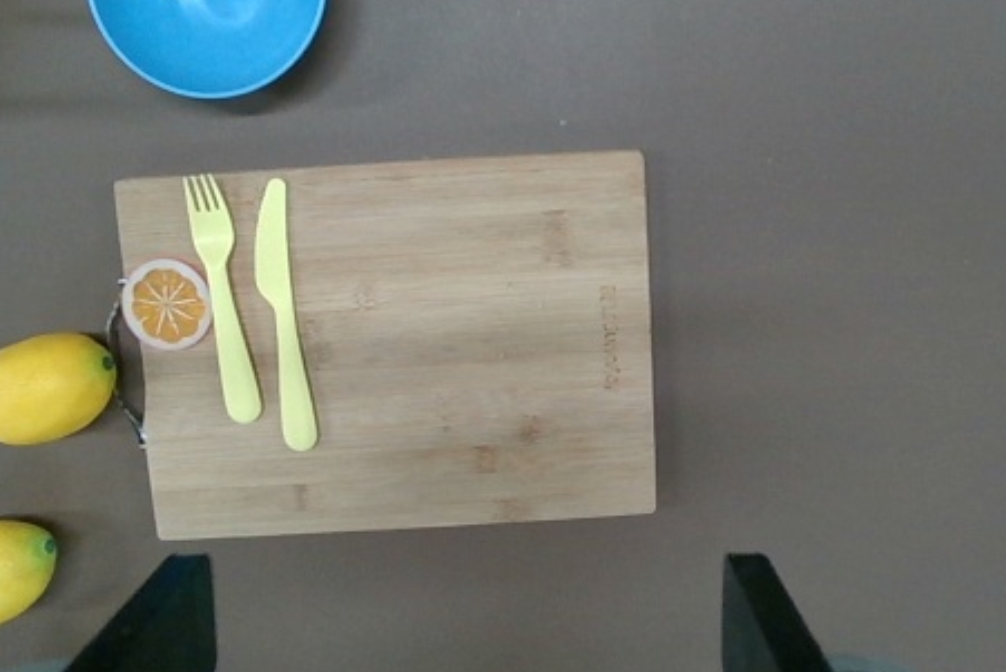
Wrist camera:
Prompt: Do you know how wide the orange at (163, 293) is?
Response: I'd say 5.5 cm.

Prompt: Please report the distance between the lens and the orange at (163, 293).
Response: The camera is 54.1 cm from the orange at (163, 293).

